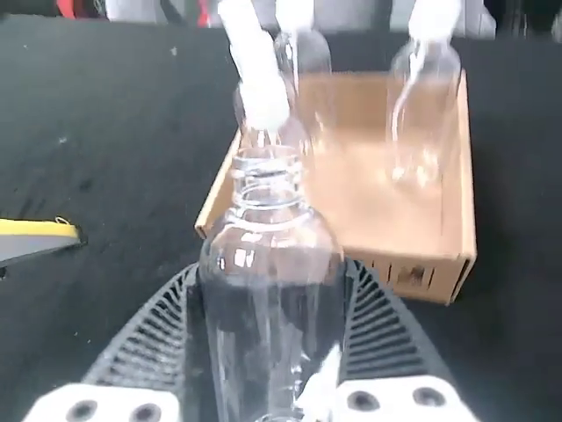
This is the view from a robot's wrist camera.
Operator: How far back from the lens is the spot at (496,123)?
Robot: approximately 308 mm
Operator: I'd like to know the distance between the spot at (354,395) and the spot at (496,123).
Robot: approximately 297 mm
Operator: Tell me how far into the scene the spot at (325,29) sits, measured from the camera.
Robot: approximately 430 mm
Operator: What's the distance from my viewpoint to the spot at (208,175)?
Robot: approximately 327 mm
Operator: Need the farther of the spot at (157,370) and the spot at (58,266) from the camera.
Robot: the spot at (58,266)
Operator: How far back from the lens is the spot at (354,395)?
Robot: approximately 76 mm
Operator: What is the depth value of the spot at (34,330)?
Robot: approximately 269 mm
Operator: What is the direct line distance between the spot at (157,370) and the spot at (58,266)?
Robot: approximately 251 mm
